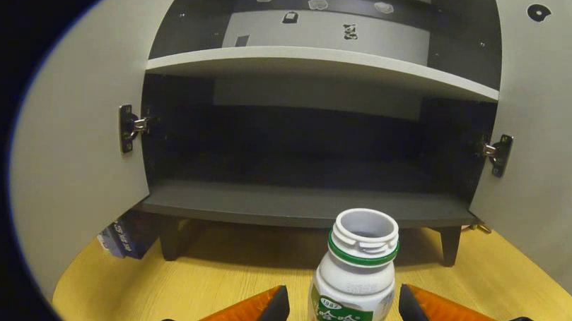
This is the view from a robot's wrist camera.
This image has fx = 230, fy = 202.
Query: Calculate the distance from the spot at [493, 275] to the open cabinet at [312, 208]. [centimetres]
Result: Approx. 36.2 cm.
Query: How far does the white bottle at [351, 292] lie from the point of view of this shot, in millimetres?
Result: Approx. 93 mm.
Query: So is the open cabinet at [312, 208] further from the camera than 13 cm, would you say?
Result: Yes.
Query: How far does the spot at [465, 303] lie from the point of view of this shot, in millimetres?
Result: Approx. 183 mm.
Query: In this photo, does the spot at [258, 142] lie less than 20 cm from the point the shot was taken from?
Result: No.
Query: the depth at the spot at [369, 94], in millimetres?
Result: Approx. 439 mm.
